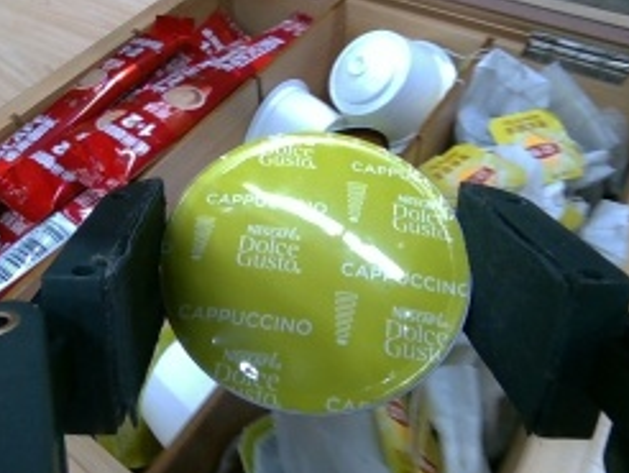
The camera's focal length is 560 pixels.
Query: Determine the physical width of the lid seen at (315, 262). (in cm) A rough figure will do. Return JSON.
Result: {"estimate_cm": 5}
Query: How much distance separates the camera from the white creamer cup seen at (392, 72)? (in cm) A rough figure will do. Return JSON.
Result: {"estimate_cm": 22}
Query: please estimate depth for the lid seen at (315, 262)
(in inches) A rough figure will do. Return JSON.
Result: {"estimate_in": 3}
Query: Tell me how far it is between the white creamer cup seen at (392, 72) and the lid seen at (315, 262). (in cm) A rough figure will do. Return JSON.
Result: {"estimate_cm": 15}
